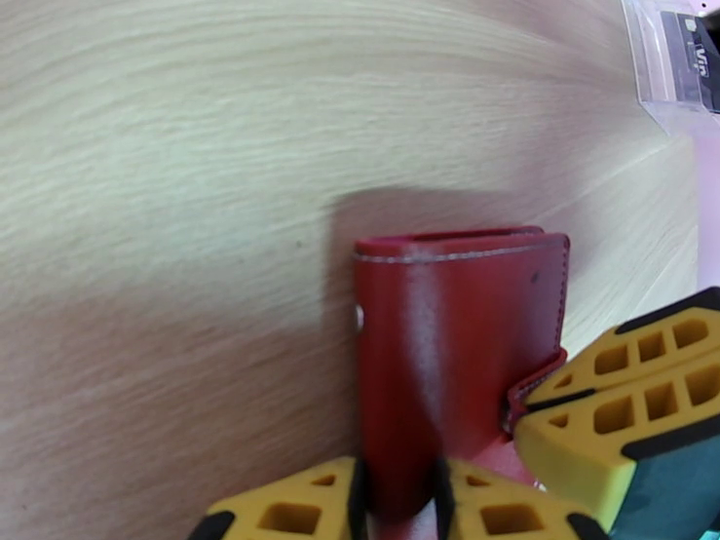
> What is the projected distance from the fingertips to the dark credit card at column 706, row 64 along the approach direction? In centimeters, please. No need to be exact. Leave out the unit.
20
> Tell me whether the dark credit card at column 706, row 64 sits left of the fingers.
Nope
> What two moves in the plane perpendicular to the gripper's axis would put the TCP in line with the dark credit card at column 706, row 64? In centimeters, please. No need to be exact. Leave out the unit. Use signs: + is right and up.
[24, 13]
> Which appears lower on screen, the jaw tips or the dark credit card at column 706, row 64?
The jaw tips
